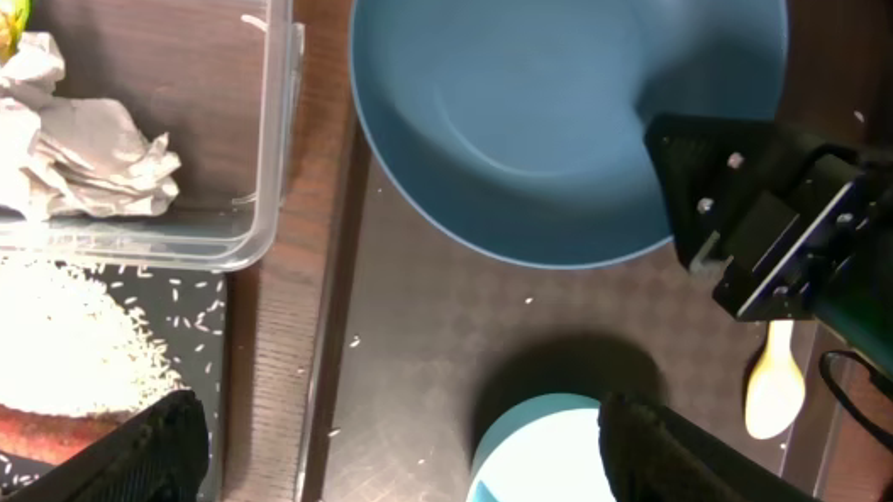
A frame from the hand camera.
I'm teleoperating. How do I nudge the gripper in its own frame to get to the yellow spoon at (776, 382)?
right: 22.0cm; down: 15.0cm; forward: 17.3cm

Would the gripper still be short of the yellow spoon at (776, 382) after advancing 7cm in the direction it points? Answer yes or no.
yes

